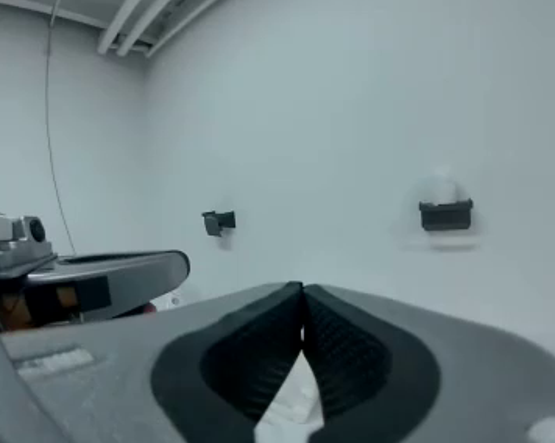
In the real scene, the spot at pixel (78,206) and the spot at pixel (83,148) are separated by 457 mm, point to point.
A string stretched from the spot at pixel (120,35) to the spot at pixel (250,19) would measure 1474 mm.
The spot at pixel (279,216) and the spot at pixel (300,111) differ in depth, and the closer of them is the spot at pixel (300,111).
